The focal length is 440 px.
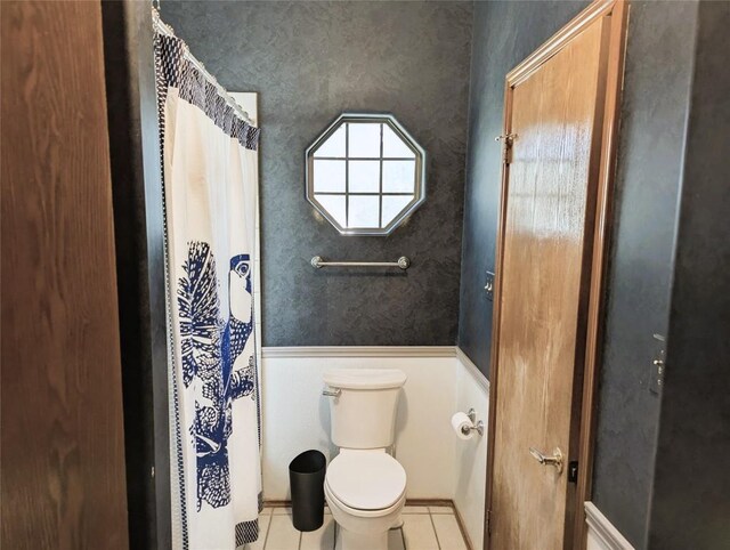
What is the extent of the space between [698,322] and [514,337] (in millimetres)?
729

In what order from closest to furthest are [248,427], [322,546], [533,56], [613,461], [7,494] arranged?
[7,494]
[613,461]
[533,56]
[248,427]
[322,546]

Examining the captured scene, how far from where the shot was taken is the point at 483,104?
81.7 inches

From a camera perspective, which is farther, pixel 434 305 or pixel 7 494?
pixel 434 305

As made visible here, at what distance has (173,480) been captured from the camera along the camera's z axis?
1254 millimetres

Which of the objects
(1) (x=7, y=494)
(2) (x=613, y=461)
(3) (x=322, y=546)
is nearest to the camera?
(1) (x=7, y=494)

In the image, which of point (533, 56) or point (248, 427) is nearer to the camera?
point (533, 56)

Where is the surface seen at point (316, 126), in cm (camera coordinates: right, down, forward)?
(-26, -79, 233)

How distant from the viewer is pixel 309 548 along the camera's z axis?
7.17 feet

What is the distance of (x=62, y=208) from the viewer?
60 cm

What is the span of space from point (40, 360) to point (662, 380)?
1.06 m

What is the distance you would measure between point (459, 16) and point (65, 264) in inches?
90.8

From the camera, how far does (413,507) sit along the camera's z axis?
2.53 metres

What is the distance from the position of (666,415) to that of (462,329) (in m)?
1.52

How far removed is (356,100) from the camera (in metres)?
2.32

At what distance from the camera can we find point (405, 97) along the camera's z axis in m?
2.33

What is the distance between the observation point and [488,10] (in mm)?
2012

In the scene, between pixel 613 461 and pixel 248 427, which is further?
pixel 248 427

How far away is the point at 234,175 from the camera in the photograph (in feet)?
5.55

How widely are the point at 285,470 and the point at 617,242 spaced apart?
2184 millimetres

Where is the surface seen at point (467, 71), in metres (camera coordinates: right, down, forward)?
(0.54, -1.07, 2.31)

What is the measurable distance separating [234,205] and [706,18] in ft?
4.76

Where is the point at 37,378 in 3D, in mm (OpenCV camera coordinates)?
(-457, 144, 612)
